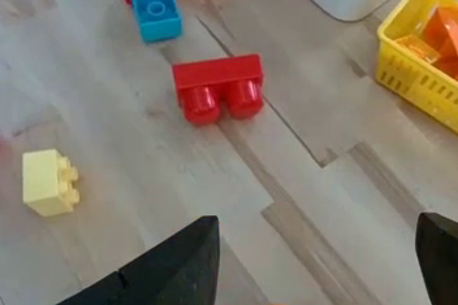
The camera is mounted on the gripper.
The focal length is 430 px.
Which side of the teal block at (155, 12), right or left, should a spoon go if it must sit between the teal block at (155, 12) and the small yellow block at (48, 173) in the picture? left
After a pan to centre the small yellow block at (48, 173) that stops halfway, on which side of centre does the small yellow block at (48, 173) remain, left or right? left
